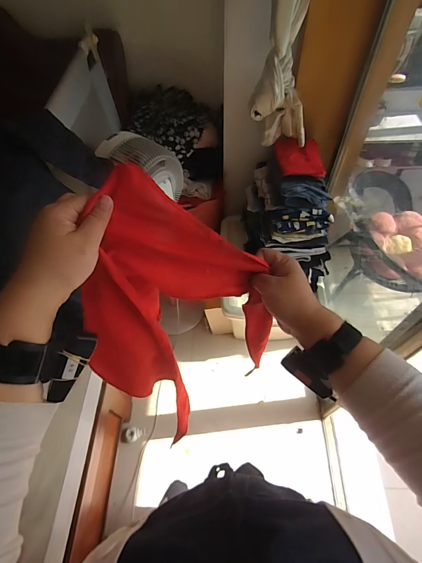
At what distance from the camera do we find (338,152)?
1.20 meters

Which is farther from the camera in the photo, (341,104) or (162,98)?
(162,98)

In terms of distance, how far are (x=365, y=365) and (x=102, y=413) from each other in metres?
0.97

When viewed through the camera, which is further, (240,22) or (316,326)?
(240,22)

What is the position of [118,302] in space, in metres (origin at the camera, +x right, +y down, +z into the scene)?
(-0.113, 0.026, 0.374)

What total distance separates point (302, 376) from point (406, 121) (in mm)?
1490

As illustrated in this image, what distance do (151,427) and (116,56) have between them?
152.7cm

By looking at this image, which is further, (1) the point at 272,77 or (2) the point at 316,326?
(1) the point at 272,77

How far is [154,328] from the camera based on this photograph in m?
0.41

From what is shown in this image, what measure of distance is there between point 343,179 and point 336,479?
1252mm

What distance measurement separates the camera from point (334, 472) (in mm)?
1267

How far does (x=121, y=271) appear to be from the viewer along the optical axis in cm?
35.0

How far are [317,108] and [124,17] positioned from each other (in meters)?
0.85

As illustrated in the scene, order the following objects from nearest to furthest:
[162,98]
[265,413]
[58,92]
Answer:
[58,92]
[162,98]
[265,413]

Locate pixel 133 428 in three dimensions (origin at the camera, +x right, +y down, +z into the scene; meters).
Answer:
(-0.346, 0.651, 1.360)

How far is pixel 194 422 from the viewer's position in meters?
1.39

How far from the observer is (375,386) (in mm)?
318

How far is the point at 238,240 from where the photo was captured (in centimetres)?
151.3

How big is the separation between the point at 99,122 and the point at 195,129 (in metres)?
0.37

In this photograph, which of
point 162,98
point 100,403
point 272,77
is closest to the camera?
point 272,77

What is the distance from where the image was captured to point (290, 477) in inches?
50.60

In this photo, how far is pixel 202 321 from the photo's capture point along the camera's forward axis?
1.60 metres

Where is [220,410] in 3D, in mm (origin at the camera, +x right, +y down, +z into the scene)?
(44, 593, 1411)
